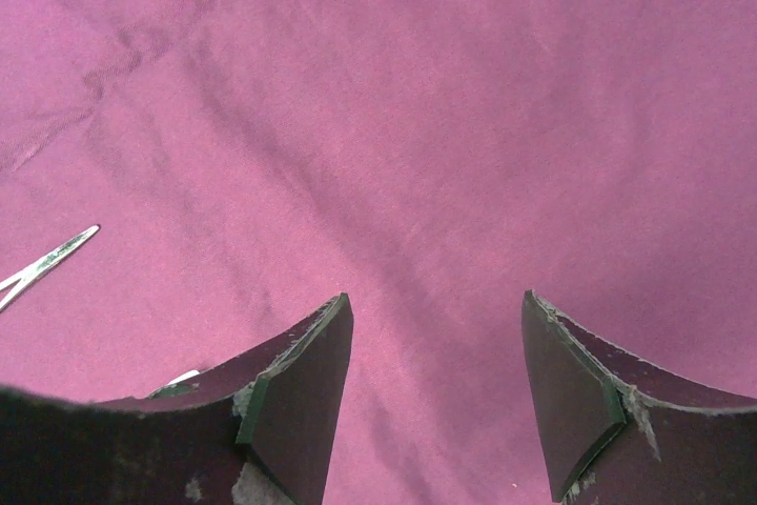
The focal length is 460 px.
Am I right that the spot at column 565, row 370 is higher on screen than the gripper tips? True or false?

false

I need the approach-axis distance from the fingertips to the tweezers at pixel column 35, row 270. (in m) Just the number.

0.050

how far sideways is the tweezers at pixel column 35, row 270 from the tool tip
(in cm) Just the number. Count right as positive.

-19.5

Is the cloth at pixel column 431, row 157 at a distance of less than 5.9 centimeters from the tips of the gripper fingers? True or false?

false

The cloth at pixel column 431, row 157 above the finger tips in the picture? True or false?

true

